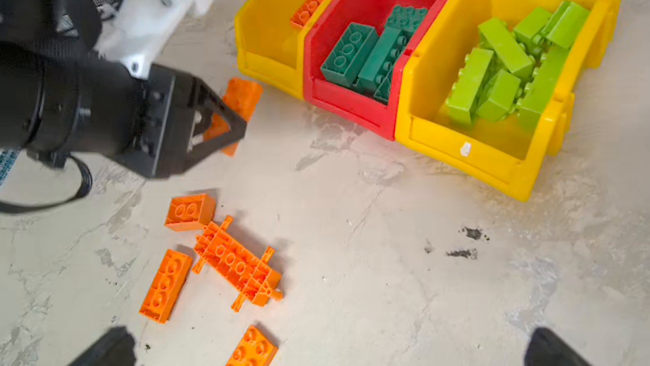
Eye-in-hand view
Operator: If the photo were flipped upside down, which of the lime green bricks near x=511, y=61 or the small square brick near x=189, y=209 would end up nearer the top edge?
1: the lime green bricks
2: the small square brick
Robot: 2
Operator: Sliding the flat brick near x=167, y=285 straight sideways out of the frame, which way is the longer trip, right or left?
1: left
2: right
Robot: 2
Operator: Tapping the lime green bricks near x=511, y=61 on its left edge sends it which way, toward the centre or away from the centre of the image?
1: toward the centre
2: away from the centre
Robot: 2
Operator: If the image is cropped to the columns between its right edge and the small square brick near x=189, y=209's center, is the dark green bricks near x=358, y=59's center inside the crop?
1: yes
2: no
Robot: 1
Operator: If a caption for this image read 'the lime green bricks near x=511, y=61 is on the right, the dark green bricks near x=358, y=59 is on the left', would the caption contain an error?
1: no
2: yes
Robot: 1
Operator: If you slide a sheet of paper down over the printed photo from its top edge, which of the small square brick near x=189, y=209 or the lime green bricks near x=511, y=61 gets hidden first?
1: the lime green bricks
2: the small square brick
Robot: 1
